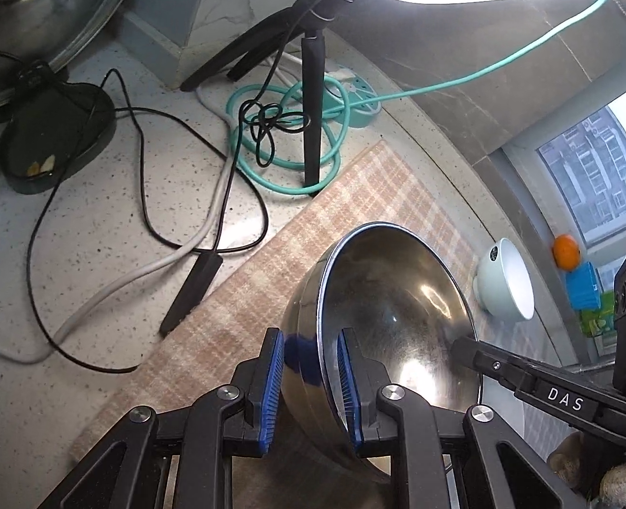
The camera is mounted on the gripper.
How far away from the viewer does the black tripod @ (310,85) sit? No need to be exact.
Maybe 8in.
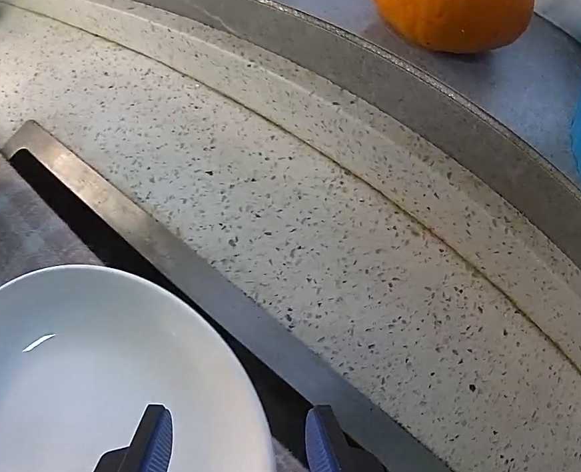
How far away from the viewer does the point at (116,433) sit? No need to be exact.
Maybe 6in.
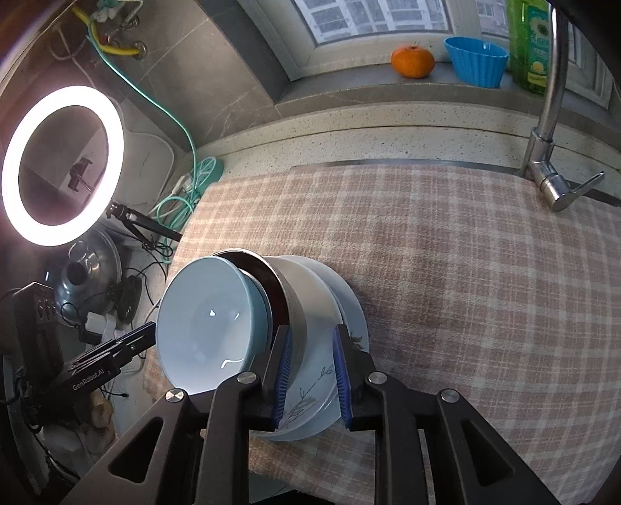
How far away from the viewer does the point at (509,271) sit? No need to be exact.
Maybe 7in.
